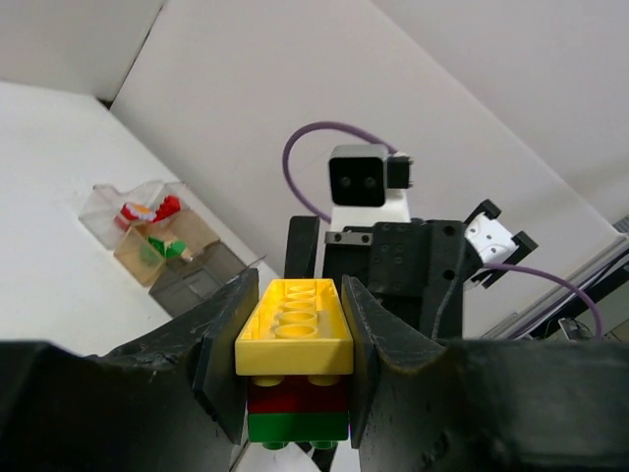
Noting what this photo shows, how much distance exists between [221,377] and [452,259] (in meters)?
0.180

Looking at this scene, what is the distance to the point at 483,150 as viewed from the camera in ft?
2.453

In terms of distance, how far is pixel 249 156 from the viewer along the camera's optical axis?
89.0cm

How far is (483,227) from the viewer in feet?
1.626

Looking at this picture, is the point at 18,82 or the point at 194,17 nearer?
the point at 18,82

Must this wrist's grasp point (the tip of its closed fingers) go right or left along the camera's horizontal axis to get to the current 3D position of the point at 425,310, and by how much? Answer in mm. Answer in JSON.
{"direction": "right", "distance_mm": 68}

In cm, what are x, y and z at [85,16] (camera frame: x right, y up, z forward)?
(-44.8, 43.6, 74.5)

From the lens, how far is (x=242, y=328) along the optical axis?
4.28 inches

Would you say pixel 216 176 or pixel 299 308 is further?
pixel 216 176

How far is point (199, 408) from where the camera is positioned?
72 mm

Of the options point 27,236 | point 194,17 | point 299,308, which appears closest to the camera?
point 299,308

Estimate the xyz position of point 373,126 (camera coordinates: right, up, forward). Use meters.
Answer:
(0.122, 0.233, 0.793)

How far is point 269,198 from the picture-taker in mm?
900

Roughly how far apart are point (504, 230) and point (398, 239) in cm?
30.4

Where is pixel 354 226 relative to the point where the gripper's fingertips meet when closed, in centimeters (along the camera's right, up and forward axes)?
(3.6, 2.6, 14.0)

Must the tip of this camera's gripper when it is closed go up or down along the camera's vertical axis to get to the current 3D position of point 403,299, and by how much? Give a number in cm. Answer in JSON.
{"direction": "down", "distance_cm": 2.3}

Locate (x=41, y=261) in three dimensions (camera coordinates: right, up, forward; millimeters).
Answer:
(-350, -27, 491)

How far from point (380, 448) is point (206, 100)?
3.045 feet

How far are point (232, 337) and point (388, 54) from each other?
777 millimetres

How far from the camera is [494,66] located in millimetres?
710

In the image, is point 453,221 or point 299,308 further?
point 453,221

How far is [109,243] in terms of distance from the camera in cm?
59.5

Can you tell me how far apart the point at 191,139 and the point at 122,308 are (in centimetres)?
52.0

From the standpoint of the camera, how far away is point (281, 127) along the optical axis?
851 mm

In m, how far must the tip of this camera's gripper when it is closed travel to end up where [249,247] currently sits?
0.811

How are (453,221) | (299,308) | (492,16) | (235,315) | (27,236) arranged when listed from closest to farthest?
(235,315) → (299,308) → (453,221) → (27,236) → (492,16)

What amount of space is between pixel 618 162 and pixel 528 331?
359 mm
